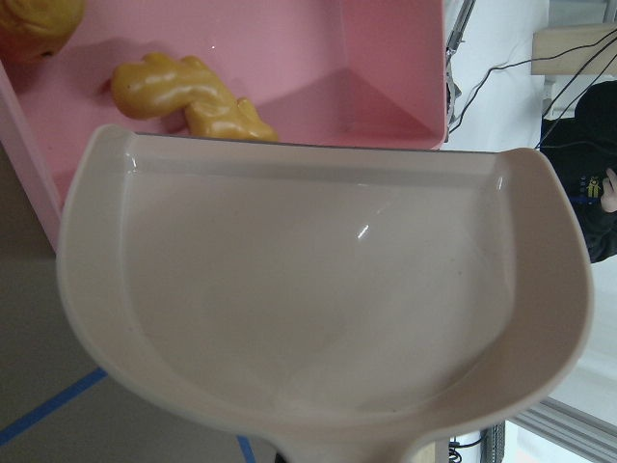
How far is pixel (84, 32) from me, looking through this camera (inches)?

10.6

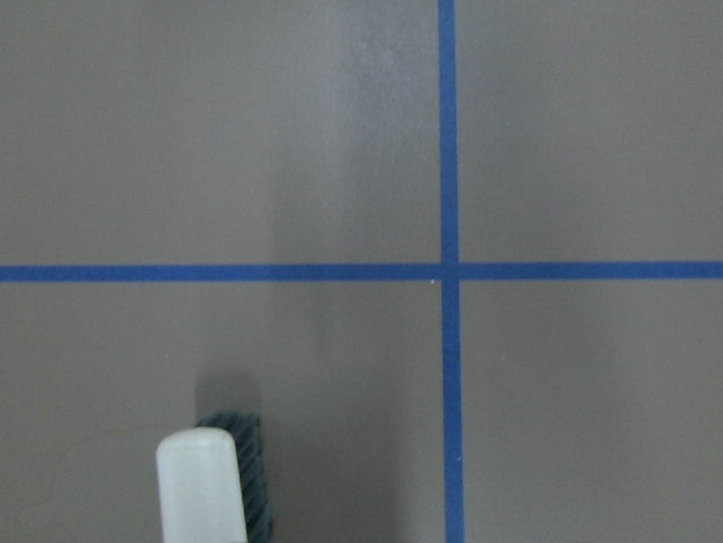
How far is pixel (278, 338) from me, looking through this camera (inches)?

11.7

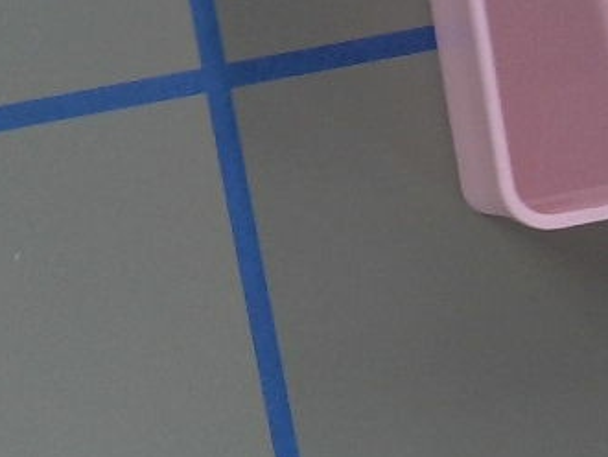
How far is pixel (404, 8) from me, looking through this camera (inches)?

14.1

